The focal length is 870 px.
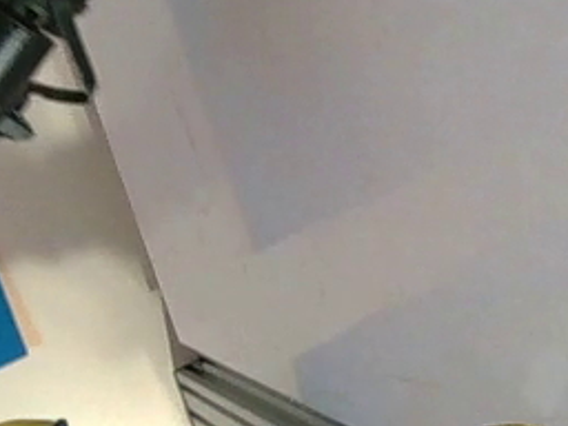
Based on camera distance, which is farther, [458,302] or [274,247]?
[274,247]

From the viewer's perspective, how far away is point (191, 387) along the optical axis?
85.2 centimetres

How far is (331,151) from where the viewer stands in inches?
17.57

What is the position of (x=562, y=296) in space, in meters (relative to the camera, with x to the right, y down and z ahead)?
(0.106, 0.031, 0.339)

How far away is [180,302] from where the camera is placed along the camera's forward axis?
0.775 meters

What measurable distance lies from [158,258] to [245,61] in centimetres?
33.4

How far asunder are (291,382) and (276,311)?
0.060m

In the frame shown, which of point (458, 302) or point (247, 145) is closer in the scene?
point (458, 302)

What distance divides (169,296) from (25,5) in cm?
46.4

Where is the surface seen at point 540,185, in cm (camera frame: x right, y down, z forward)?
(9.4, -1.1, 32.5)

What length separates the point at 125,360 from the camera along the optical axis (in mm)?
871

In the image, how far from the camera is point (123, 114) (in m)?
0.724

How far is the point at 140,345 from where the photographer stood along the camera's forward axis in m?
0.878

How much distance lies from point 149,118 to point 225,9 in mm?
196

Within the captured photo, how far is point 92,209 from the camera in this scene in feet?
2.783

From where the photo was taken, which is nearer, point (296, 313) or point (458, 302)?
point (458, 302)

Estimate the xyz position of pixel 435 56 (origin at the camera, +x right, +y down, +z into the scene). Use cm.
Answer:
(6.0, -6.2, 34.5)

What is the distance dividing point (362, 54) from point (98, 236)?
0.521 meters

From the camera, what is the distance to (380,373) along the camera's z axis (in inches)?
19.60

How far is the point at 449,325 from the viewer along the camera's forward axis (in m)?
0.416

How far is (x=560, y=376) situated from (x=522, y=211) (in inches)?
2.81
